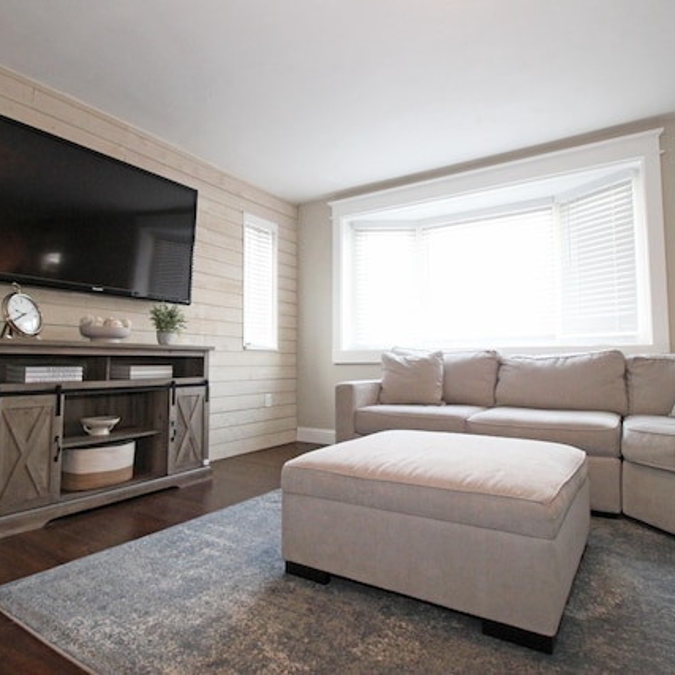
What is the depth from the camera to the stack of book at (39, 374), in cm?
219.3
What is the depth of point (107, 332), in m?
2.565
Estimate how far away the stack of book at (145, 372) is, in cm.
264.8
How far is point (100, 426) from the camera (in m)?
2.492
